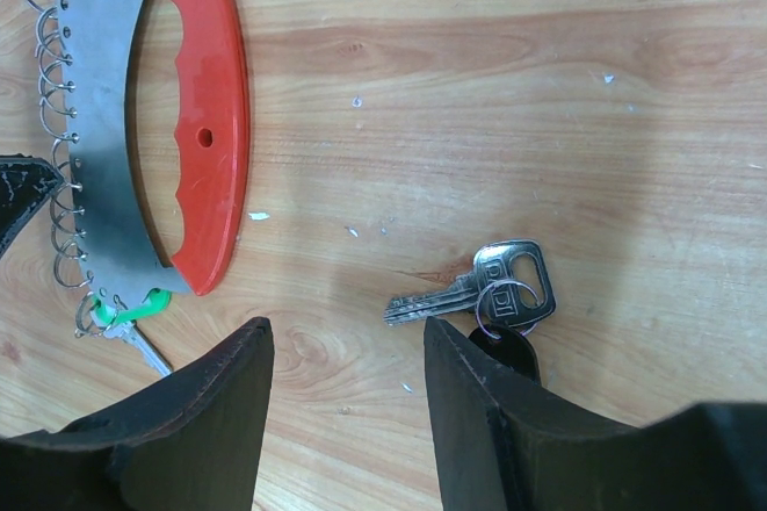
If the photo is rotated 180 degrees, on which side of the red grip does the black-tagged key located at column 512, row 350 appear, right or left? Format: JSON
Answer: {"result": "left"}
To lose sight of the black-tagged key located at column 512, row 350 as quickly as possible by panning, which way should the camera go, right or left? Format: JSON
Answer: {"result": "left"}
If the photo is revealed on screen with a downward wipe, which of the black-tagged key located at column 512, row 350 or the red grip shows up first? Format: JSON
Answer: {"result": "the red grip"}
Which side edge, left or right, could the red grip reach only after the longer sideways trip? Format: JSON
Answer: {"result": "right"}
